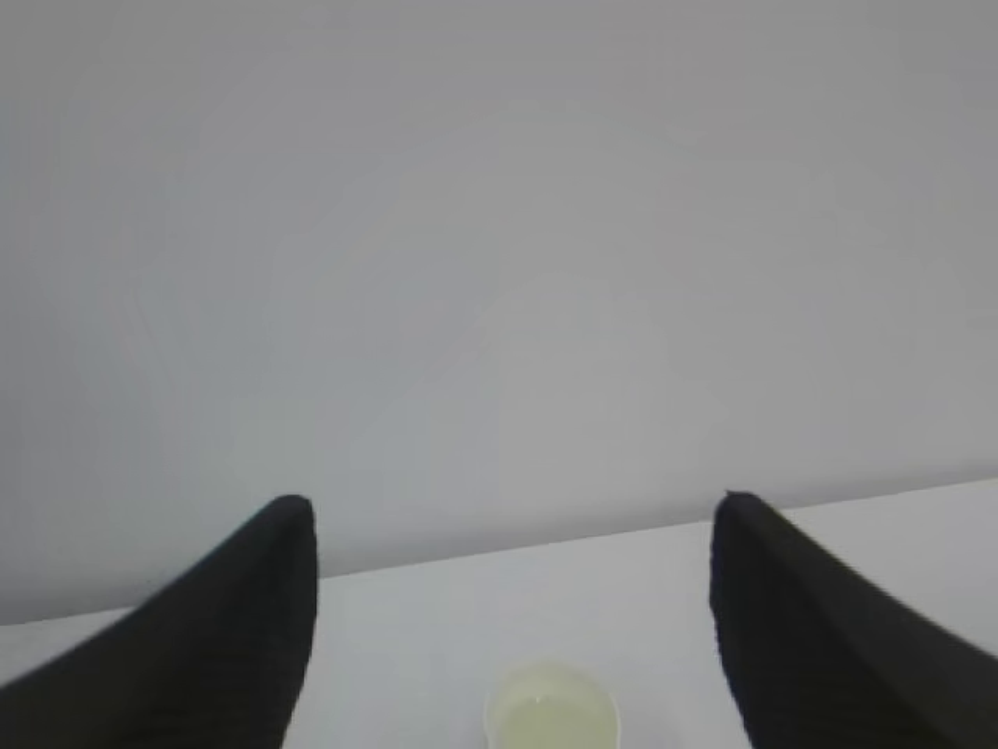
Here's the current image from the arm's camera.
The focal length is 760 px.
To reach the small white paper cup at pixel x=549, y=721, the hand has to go right.
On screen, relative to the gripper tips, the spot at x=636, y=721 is lower.
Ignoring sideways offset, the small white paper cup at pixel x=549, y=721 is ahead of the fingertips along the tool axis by 19.6 centimeters.
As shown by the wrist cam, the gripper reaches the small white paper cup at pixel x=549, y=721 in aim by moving down.
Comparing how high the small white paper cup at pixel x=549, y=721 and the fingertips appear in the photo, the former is lower.
